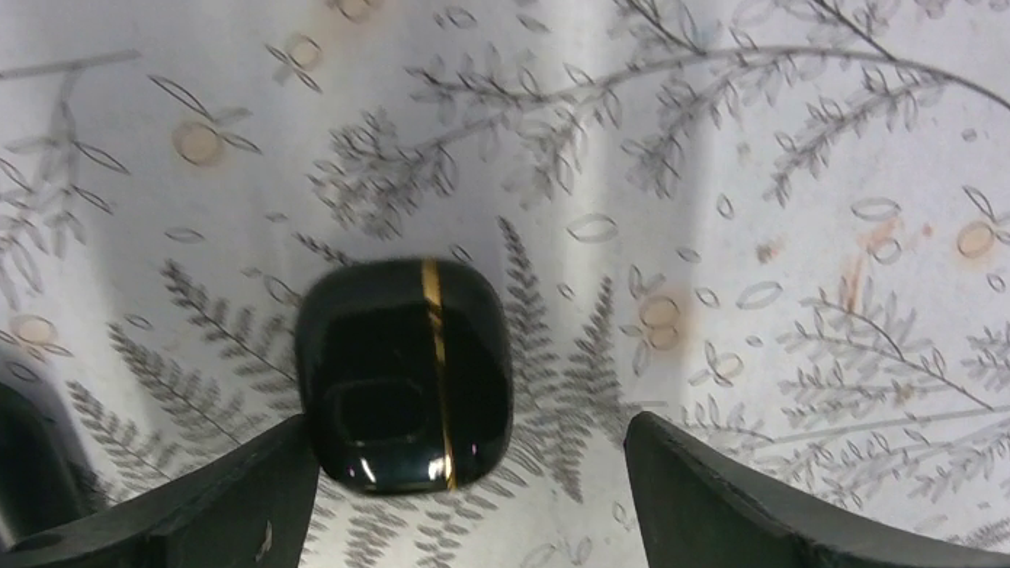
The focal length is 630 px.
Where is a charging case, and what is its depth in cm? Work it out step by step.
Pixel: (403, 375)
Opposite edges: (390, 261), (420, 491)
Size in pixels = sqrt((420 - 390)^2 + (491 - 261)^2) = 232 px
True size ≈ 4.9 cm
Depth = focal length * true size / size in pixels = 630 * 4.9 / 232 = 13.3 cm
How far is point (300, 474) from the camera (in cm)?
13.2
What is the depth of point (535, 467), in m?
0.162
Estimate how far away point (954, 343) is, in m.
0.161
